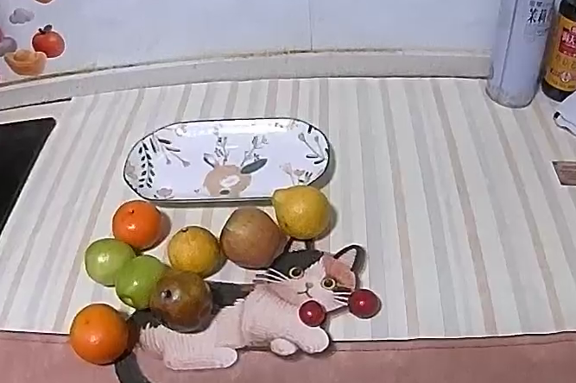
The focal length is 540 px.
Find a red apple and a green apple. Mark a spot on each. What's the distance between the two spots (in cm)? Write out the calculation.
Red apple: pixel (365, 304), depth: about 56.0 cm
Green apple: pixel (136, 281), depth: about 55.7 cm
Difference across the image: about 24.8 cm
Depth difference = 56.0 - 55.7 = 0.3 cm
Total distance = sqrt(difference across the image^2 + depth difference^2) = sqrt(24.8^2 + 0.3^2) = 24.8 cm
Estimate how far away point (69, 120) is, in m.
0.83
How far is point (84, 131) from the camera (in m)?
0.80
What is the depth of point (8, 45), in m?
0.79
